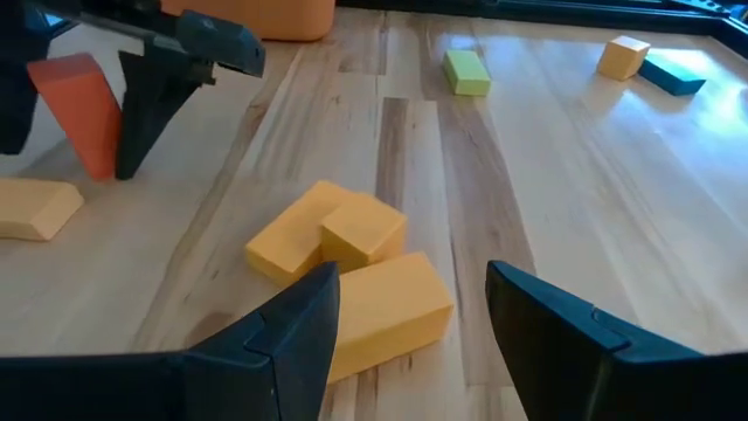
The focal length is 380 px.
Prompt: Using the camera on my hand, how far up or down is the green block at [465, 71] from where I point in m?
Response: up by 0.054

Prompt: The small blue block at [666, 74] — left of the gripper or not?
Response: No.

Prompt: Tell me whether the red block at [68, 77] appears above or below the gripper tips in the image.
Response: Above.

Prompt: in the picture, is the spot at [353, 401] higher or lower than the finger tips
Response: Lower.

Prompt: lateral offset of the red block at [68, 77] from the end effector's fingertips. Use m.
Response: left by 0.169

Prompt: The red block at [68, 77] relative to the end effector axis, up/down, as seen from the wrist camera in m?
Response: up by 0.052

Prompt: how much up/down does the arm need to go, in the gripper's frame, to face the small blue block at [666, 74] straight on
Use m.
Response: up by 0.052

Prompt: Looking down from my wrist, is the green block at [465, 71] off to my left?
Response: No.

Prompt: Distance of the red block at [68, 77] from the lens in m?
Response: 0.189

